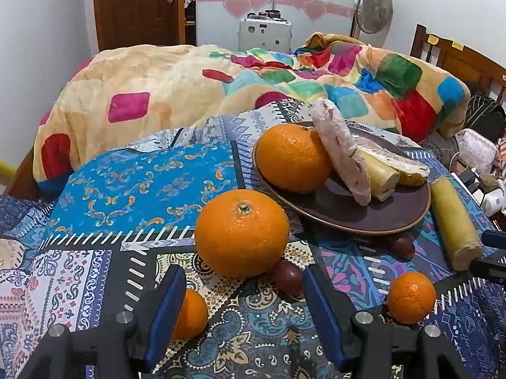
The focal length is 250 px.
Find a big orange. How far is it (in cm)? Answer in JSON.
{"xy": [292, 159], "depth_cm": 18.0}
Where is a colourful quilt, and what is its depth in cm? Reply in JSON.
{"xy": [134, 92], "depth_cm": 46.0}
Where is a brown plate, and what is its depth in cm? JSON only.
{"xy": [332, 206], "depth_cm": 20.6}
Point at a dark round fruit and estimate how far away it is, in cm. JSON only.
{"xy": [287, 274], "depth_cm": 15.2}
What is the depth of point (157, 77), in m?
0.514
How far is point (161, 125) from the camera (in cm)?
42.7
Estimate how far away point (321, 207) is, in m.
0.204
